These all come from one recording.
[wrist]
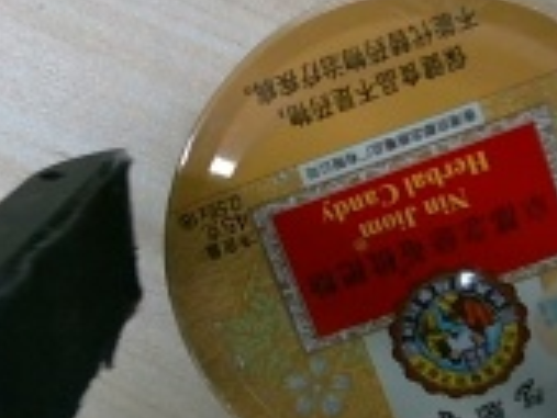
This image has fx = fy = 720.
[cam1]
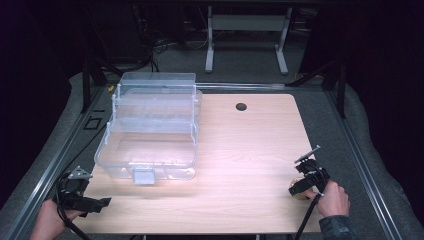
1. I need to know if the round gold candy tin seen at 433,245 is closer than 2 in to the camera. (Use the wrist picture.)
No.
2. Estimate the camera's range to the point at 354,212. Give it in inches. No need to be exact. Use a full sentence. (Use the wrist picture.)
The range from the camera to the point at 354,212 is 4 in.
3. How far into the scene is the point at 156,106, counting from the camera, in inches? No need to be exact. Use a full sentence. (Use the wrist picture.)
Measured from the camera, the point at 156,106 is 5 in away.
